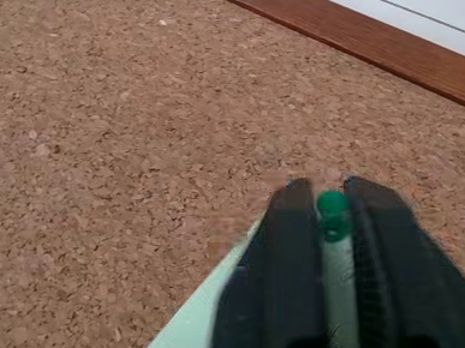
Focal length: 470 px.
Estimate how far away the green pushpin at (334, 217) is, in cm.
9.9
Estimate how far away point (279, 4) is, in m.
0.160
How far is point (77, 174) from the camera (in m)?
0.120
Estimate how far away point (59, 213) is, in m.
0.113
